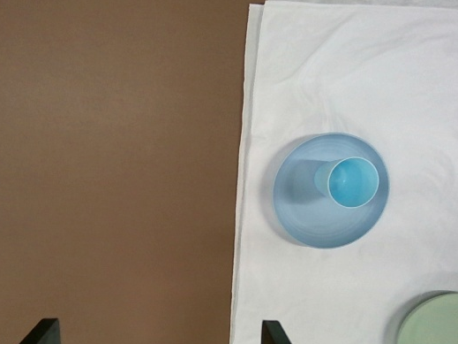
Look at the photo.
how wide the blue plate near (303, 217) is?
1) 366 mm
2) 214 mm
2
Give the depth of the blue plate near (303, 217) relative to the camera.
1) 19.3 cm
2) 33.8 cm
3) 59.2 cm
3
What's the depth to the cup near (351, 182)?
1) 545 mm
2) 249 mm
1
